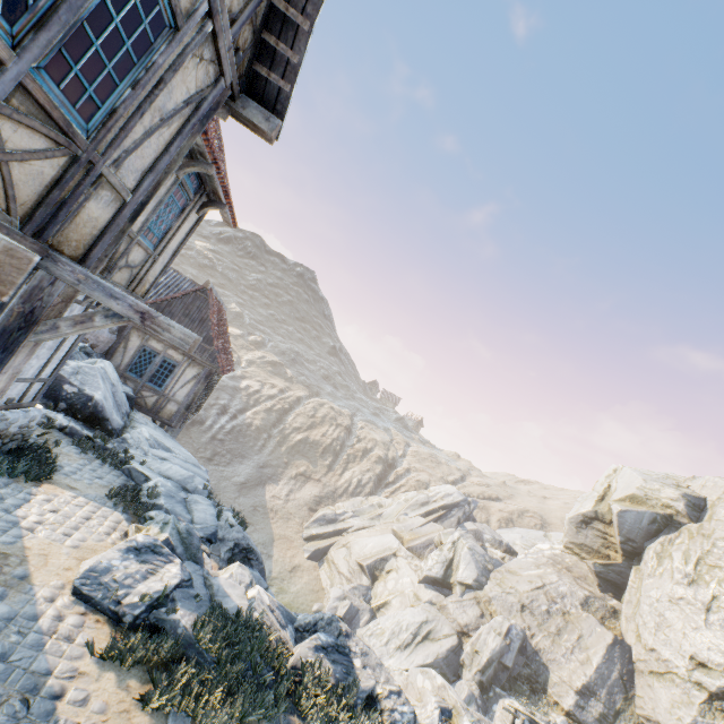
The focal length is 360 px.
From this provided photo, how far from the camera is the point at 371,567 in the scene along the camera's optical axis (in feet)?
96.7

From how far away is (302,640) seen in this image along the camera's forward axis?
7.02m

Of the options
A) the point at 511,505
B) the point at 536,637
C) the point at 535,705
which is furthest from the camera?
the point at 511,505

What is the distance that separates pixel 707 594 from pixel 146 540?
2634cm

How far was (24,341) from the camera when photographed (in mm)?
3264

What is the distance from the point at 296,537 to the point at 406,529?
10132 mm

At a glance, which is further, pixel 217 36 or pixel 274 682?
pixel 274 682

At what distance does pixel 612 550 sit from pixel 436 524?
44.9 feet

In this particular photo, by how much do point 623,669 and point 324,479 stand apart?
3031cm

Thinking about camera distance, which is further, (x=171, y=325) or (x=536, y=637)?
(x=536, y=637)

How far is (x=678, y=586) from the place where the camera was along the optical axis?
19.9m

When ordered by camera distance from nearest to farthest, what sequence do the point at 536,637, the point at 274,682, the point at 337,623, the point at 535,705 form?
the point at 274,682 < the point at 337,623 < the point at 535,705 < the point at 536,637

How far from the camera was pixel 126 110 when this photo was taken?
3.26m

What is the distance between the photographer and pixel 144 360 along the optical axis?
1517 centimetres

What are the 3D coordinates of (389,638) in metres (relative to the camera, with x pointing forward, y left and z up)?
(22.14, -1.70, -16.92)

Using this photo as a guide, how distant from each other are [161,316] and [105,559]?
4.66 meters

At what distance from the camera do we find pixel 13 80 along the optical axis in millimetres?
2322

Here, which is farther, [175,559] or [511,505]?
[511,505]

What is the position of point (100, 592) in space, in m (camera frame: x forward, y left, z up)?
(5.33, 3.86, -3.39)

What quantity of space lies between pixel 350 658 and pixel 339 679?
0.59 meters

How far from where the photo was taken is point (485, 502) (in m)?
49.9

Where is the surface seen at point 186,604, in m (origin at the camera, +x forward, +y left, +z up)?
(5.74, 2.79, -3.85)

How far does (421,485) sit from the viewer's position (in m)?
48.6
